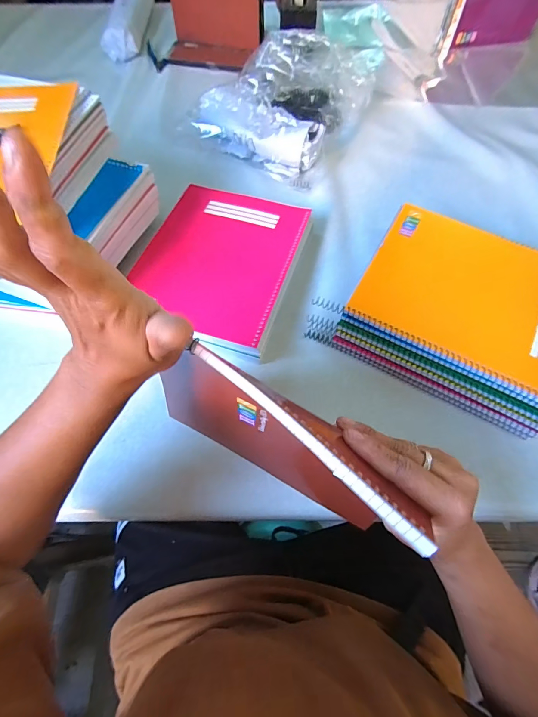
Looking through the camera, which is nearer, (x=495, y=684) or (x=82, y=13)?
(x=495, y=684)

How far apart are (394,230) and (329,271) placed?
101mm

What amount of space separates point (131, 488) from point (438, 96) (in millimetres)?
1078

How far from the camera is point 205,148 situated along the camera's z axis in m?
0.63

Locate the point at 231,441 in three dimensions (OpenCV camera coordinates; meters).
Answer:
(-0.041, 0.092, 0.377)

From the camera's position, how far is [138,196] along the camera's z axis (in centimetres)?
43.5

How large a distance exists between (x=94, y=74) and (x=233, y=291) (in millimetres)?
702

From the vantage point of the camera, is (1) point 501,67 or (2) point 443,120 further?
(1) point 501,67

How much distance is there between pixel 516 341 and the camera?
1.230 feet

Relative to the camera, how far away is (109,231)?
0.41 meters

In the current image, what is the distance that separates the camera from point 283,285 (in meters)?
0.45

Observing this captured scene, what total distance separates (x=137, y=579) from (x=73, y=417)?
1.190 ft

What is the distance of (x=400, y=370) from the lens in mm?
409

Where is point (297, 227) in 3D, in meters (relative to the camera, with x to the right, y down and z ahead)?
(0.041, -0.188, 0.487)

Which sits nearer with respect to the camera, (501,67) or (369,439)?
(369,439)

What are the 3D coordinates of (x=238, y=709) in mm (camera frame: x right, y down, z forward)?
(-19, 218, 212)

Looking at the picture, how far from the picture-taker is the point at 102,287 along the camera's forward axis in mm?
158

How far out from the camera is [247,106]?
0.57 metres

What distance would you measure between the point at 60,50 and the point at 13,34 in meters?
0.14

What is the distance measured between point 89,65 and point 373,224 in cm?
75.4

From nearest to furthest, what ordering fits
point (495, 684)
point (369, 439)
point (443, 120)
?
point (369, 439)
point (495, 684)
point (443, 120)

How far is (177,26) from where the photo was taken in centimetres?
75.9

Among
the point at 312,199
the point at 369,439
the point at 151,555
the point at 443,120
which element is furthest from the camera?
the point at 443,120
